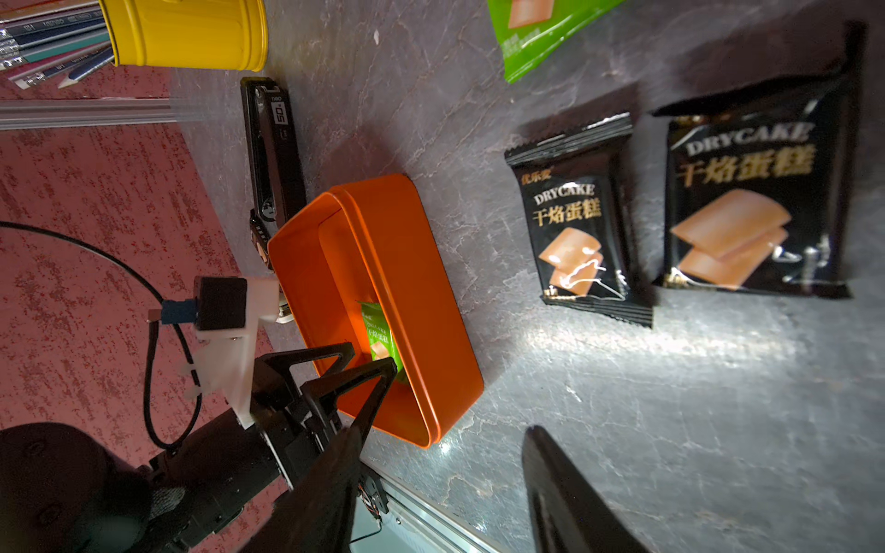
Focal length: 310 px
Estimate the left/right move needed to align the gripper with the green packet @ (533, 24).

It's 3.8 centimetres right.

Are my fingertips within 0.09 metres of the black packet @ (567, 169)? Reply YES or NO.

NO

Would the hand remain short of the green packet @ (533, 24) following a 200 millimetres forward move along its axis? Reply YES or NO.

NO

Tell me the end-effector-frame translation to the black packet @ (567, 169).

You'd move 5.6 centimetres right, 6.4 centimetres up and 7.9 centimetres forward.

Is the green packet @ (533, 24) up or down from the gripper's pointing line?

Move up.

